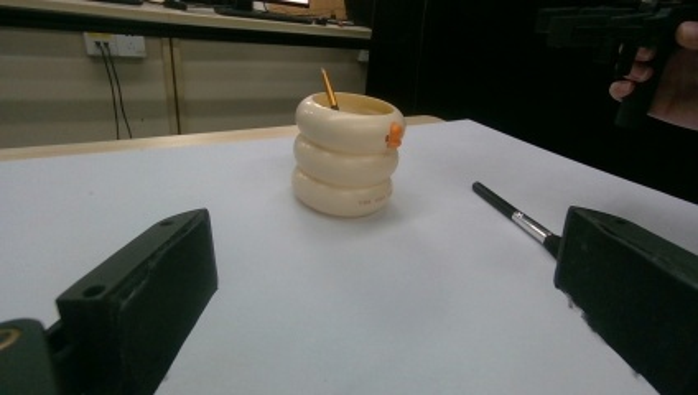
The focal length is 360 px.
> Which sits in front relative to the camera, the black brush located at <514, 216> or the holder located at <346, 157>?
It's the holder.
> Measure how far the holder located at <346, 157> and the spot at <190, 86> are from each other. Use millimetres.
~1347 millimetres
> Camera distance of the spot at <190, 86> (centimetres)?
The spot at <190, 86> sits about 142.3 centimetres away.
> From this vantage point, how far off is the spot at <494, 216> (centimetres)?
About 38.2 centimetres from the camera.
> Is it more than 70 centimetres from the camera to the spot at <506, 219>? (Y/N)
N
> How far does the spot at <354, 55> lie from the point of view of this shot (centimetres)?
About 183.1 centimetres.
